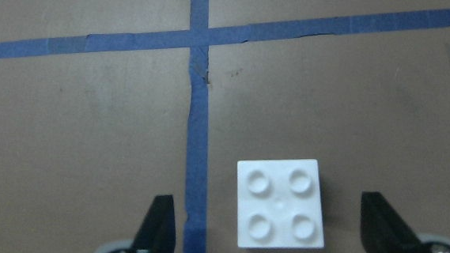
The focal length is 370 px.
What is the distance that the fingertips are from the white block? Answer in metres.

0.025

